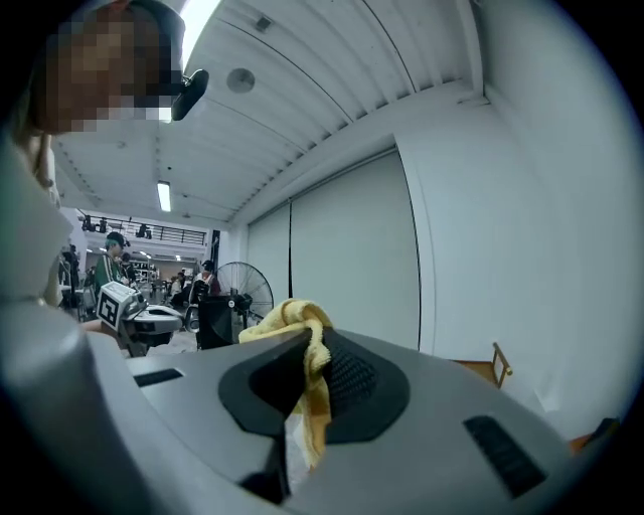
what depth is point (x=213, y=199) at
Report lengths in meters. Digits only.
2.75
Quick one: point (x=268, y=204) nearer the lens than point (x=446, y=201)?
no
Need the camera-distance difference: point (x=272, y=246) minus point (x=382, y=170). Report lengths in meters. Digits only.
1.25
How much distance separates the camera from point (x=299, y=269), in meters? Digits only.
2.16
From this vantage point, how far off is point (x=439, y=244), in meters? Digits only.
0.94
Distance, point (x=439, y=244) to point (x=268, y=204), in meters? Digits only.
2.69
